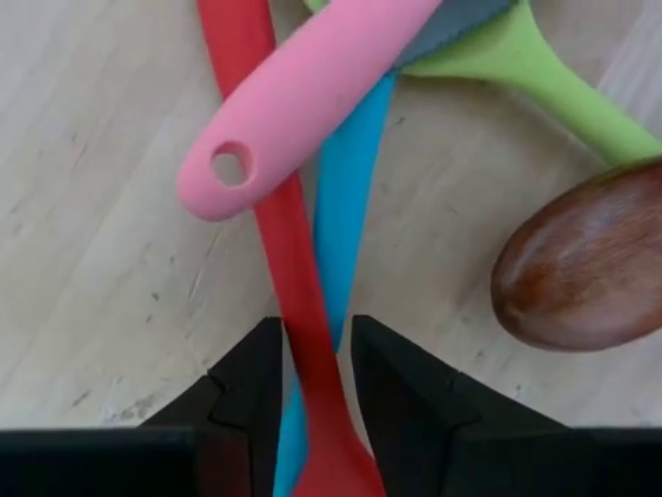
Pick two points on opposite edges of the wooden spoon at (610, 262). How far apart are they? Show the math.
True span ≈ 3.9 cm
Edges: (586, 182), (634, 339)
Span in the image = √((634 − 586)² + (339 − 182)²) = 164 px
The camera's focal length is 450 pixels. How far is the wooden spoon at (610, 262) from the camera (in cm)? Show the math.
Distance from the camera = focal length × true span ÷ span in the image = 450 × 3.9 ÷ 164 = 10.7 cm
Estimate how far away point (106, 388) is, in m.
0.115
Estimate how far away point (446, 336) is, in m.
0.123
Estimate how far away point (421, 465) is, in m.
0.067
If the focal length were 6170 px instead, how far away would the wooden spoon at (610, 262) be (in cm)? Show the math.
Distance from the camera = focal length × true span ÷ span in the image = 6170 × 3.9 ÷ 164 = 146.7 cm
